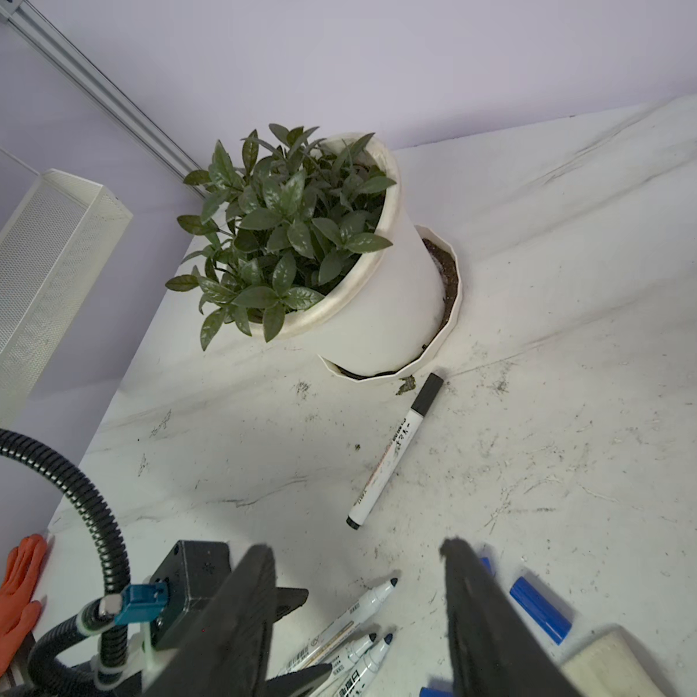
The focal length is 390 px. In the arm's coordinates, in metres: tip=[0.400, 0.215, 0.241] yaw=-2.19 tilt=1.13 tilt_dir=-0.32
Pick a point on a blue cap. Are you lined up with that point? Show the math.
Blue cap: at (543, 613)
Where the gripper would land if it went straight down: (527, 589)
Gap right in the picture ≈ 0.006 m
Gap up in the picture ≈ -0.012 m
Picture right, in the arm's axes = (cos(yaw), sin(yaw)) = (cos(-2.19), sin(-2.19)) = (-0.580, -0.814)
Picture up, in the arm's axes = (-sin(yaw), cos(yaw)) = (0.814, -0.580)
Move = gap right × picture right + gap up × picture up = 0.006 × (-0.580, -0.814) + (-0.012) × (0.814, -0.580) = (-0.013, 0.002) m
New position = tip + move = (0.400, 0.215) + (-0.013, 0.002) = (0.387, 0.217) m
Length of the move = √((-0.013)² + 0.002²) = 0.013 m
Lined up (within 0.02 m)? 0.013 < 0.02, so yes
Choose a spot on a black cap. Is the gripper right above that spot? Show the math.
Black cap: at (427, 393)
Where the gripper would land if it went straight down: (527, 589)
Gap right in the picture ≈ -0.047 m
Gap up in the picture ≈ 0.135 m
Picture right, in the arm's axes = (cos(yaw), sin(yaw)) = (cos(-2.19), sin(-2.19)) = (-0.580, -0.814)
Picture up, in the arm's axes = (-sin(yaw), cos(yaw)) = (0.814, -0.580)
Move = gap right × picture right + gap up × picture up = -0.047 × (-0.580, -0.814) + 0.135 × (0.814, -0.580) = (0.137, -0.040) m
New position = tip + move = (0.400, 0.215) + (0.137, -0.040) = (0.537, 0.175) m
Length of the move = √(0.137² + (-0.040)²) = 0.143 m
Lined up (within 0.02 m)? 0.143 ≥ 0.02, so no
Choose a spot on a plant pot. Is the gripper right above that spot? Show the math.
Plant pot: at (369, 330)
Where the gripper would land if it went straight down: (527, 589)
Gap right in the picture ≈ -0.060 m
Gap up in the picture ≈ 0.157 m
Picture right, in the arm's axes = (cos(yaw), sin(yaw)) = (cos(-2.19), sin(-2.19)) = (-0.580, -0.814)
Picture up, in the arm's axes = (-sin(yaw), cos(yaw)) = (0.814, -0.580)
Move = gap right × picture right + gap up × picture up = -0.060 × (-0.580, -0.814) + 0.157 × (0.814, -0.580) = (0.163, -0.042) m
New position = tip + move = (0.400, 0.215) + (0.163, -0.042) = (0.563, 0.173) m
Length of the move = √(0.163² + (-0.042)²) = 0.168 m
Lined up (within 0.02 m)? 0.168 ≥ 0.02, so no
